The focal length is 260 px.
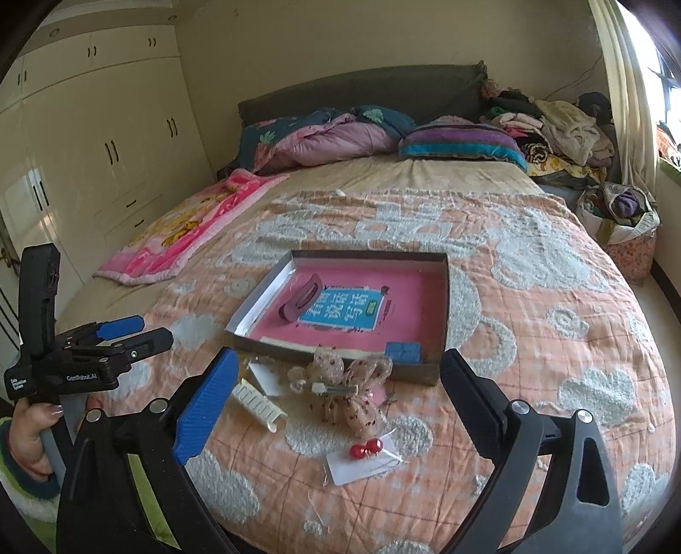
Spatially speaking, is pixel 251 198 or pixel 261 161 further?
pixel 261 161

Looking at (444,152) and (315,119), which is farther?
(315,119)

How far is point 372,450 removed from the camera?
21.6 cm

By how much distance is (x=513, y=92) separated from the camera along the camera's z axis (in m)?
1.224

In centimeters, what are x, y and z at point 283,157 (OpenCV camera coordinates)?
(-31.2, -66.0, 132.4)

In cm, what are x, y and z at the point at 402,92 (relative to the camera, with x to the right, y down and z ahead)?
(46.6, -138.5, 158.5)

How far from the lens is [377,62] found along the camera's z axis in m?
1.613

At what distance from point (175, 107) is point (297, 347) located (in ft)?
9.805

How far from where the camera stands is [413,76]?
59.14 inches

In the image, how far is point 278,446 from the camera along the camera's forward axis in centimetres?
24.4

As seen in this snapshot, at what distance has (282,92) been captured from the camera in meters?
1.847

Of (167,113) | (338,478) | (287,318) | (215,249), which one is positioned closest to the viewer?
(338,478)

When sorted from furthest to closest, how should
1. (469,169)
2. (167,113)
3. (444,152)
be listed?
(167,113), (444,152), (469,169)

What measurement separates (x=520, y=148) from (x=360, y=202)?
1176 millimetres

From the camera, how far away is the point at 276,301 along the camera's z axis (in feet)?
1.485

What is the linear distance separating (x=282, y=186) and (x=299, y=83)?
1490 mm

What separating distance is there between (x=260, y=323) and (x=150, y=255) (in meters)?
0.729

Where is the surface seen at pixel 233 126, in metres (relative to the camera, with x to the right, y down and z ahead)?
(-1.100, -1.558, 2.247)

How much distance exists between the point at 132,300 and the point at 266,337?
1.707 feet

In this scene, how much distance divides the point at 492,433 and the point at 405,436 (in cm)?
21.0

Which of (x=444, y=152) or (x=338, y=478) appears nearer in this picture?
(x=338, y=478)

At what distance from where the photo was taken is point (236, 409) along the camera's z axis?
289 mm

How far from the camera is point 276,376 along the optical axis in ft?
1.037
